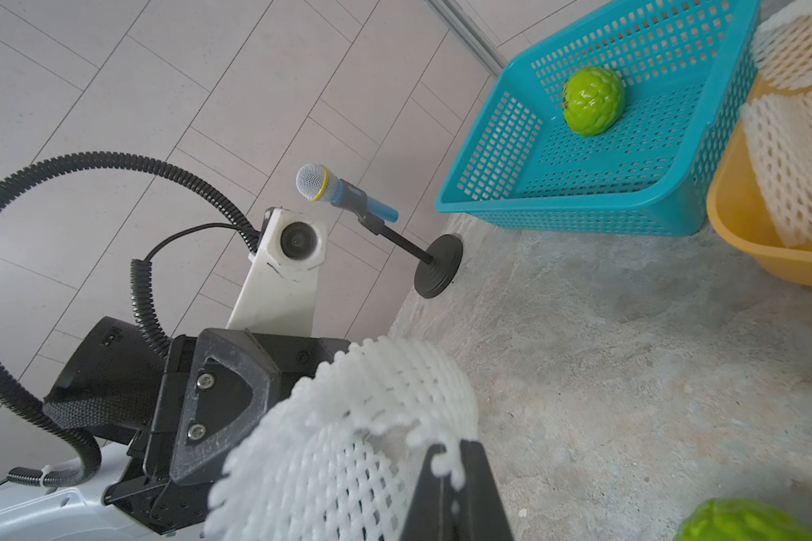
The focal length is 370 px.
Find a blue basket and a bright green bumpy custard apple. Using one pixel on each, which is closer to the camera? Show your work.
Blue basket: at (533, 176), depth ≈ 57.5 cm
Bright green bumpy custard apple: at (592, 92), depth ≈ 45.4 cm
Compare the depths: 45.4 < 57.5
Closer to the camera: bright green bumpy custard apple
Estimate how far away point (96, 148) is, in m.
0.547
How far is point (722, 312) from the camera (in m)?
0.292
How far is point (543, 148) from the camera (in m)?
0.586
